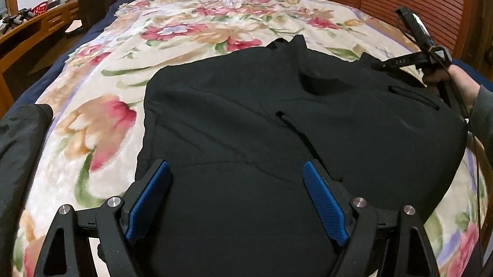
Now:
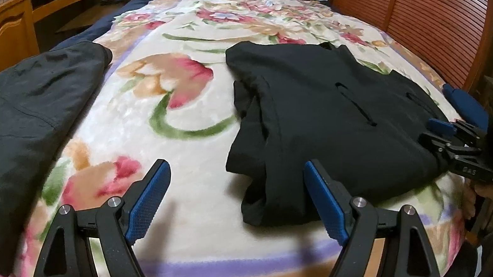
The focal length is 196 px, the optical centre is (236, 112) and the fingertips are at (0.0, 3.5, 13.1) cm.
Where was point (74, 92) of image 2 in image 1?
[18, 163]
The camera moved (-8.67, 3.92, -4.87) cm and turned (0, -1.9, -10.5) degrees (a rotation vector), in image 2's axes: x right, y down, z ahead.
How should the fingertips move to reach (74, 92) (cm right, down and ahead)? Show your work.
In image 1: (18, 163)
Lens distortion: too large to triangulate
Estimated depth ≈ 17.5 cm
Right of the camera ≈ -19.6 cm
Down from the camera ≈ -2.5 cm
From the fingertips = (right, down, depth) − fingertips = (-19.6, -2.5, 17.5) − (0.0, 3.5, 13.1) = (-19.6, -6.0, 4.4) cm
Between the fingers? no
